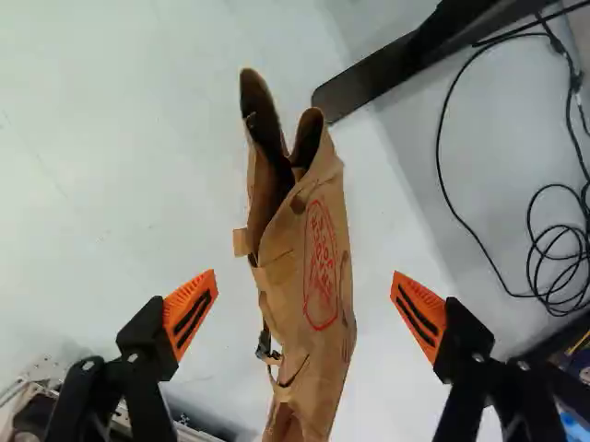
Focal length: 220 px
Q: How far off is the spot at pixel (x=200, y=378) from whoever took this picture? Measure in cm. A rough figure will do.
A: Approx. 53 centimeters.
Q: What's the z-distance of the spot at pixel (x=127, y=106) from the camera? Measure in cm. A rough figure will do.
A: Approx. 40 centimeters.
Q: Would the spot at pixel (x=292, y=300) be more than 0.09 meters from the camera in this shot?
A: Yes.
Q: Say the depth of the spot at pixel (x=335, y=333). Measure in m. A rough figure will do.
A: Approx. 0.32 meters.
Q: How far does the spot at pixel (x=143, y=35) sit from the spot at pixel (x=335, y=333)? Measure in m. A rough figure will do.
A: Approx. 0.60 meters.
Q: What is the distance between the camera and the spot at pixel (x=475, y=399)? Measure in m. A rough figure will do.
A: Approx. 0.09 meters.
